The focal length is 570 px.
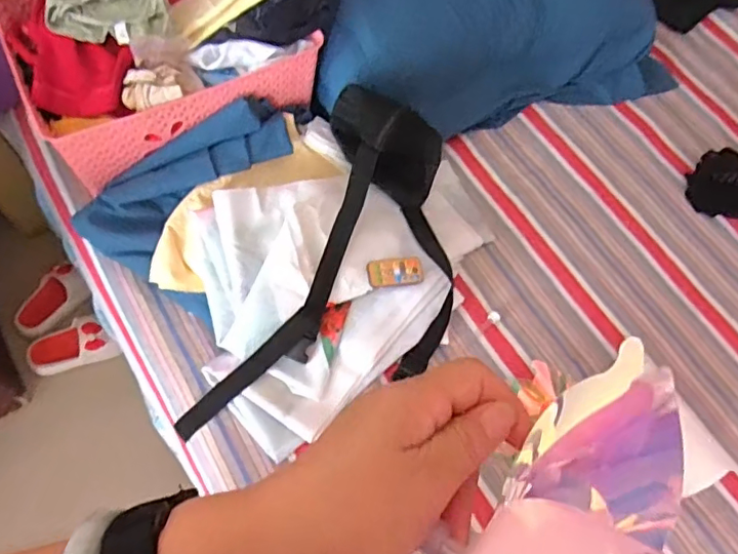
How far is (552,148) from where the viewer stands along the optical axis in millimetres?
1052

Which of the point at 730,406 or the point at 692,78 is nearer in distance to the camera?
the point at 730,406

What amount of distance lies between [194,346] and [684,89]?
102.9cm

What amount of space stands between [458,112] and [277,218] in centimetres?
42.5

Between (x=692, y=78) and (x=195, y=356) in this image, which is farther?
(x=692, y=78)

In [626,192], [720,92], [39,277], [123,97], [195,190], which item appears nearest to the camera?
[123,97]

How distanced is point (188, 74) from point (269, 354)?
1.311ft

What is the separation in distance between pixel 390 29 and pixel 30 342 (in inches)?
39.35

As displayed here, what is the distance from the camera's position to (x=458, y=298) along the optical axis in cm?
87.0

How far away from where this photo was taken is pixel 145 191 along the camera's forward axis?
2.615 feet

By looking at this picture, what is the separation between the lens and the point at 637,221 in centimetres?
99.8

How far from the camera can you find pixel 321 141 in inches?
36.20

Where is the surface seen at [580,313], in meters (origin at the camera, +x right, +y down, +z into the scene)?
(0.326, 0.056, 0.895)

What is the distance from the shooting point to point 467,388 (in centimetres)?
24.8

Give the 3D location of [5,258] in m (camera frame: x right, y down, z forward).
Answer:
(-0.814, -0.042, 1.257)

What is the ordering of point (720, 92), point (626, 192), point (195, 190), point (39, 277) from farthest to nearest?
point (39, 277) > point (720, 92) > point (626, 192) > point (195, 190)

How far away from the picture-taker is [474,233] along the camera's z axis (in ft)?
2.98

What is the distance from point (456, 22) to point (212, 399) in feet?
2.33

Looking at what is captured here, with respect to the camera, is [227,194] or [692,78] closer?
[227,194]

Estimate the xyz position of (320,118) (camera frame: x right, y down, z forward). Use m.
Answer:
(-0.080, -0.258, 0.933)

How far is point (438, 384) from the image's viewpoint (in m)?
0.24

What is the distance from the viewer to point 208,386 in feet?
2.62

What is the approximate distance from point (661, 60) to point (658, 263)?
1.435 ft
